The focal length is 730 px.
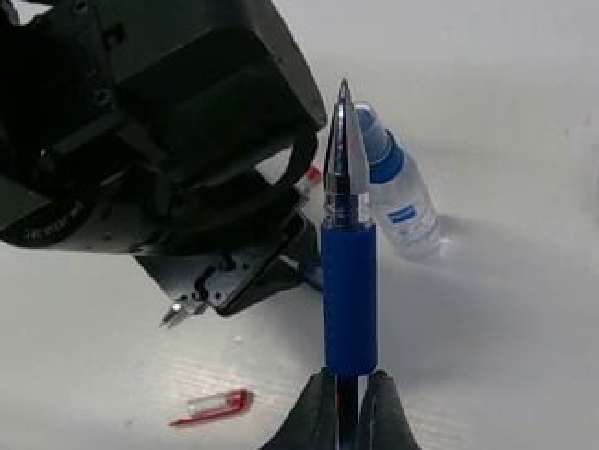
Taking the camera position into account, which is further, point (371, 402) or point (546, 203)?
point (546, 203)

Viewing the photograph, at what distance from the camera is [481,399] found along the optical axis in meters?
0.375

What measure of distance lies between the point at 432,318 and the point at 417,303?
0.012 meters

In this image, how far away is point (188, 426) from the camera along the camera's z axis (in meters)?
0.425

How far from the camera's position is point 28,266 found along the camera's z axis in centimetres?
51.2

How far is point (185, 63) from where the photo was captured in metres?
0.220

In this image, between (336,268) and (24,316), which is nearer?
(336,268)

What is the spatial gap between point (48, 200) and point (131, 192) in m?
0.043

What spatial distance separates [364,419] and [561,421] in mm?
282

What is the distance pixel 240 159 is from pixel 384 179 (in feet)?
0.334

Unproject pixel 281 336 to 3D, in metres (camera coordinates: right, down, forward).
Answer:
(-0.011, 0.066, 0.428)

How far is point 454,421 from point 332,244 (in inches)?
10.86

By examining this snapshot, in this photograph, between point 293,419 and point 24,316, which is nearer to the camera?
point 293,419

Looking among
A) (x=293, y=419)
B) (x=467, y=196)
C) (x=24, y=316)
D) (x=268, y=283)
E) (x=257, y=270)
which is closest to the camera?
(x=293, y=419)

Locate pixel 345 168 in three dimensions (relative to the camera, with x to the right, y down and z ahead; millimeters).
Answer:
(8, -9, 126)

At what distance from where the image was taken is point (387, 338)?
0.406 m

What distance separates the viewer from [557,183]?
408mm

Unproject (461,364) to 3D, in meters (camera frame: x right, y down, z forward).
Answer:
(0.089, 0.076, 0.386)

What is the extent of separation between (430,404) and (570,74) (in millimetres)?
216

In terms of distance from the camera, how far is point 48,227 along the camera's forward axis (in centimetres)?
25.9

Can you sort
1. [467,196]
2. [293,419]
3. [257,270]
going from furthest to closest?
1. [467,196]
2. [257,270]
3. [293,419]

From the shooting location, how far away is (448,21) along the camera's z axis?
18.79 inches

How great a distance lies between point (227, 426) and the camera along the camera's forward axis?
41.7 cm
